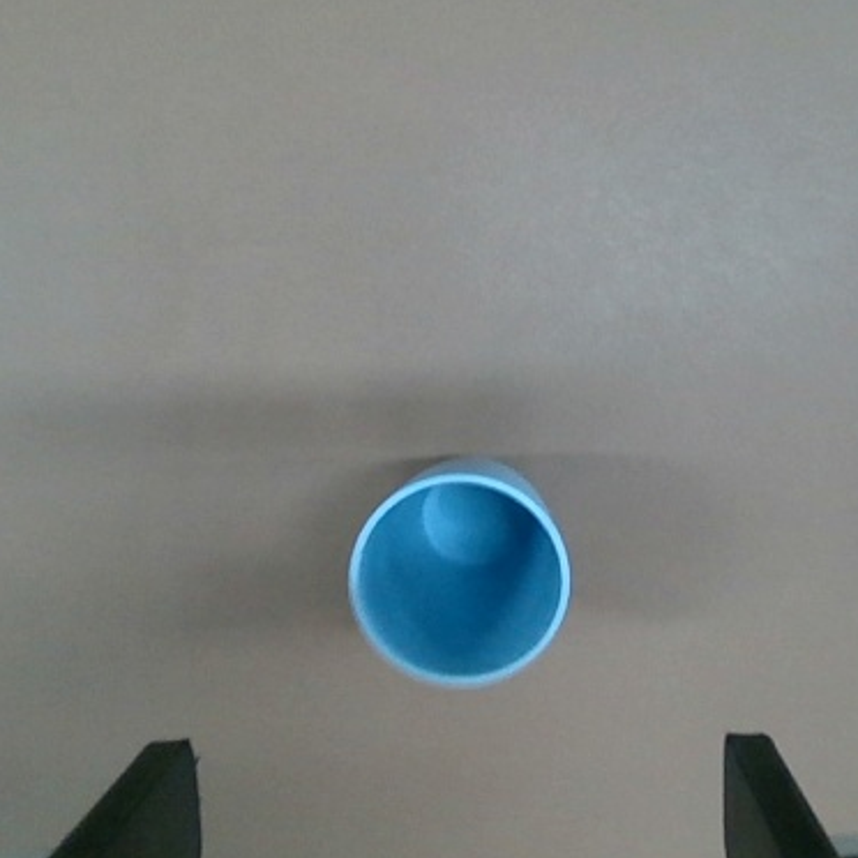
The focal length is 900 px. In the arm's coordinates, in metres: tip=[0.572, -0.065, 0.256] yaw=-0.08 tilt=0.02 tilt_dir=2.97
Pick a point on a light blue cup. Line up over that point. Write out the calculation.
Light blue cup: at (460, 563)
Spot straight below the gripper: (502, 495)
Error right in the image ≈ -0.020 m
Error up in the image ≈ -0.033 m
Image right, in the arm's axes = (cos(yaw), sin(yaw)) = (cos(-0.08), sin(-0.08)) = (0.997, -0.080)
Image up, in the arm's axes = (-sin(yaw), cos(yaw)) = (0.080, 0.997)
Move = error right * image right + error up * image up = -0.020 * (0.997, -0.080) + (-0.033) * (0.080, 0.997) = (-0.023, -0.031) m
New position = tip + move = (0.572, -0.065) + (-0.023, -0.031) = (0.549, -0.096) m
Distance to move = sqrt((-0.023)^2 + (-0.031)^2) = 0.039 m
Lined up before moving (within 0.02 m)? 0.039 >= 0.02, so no
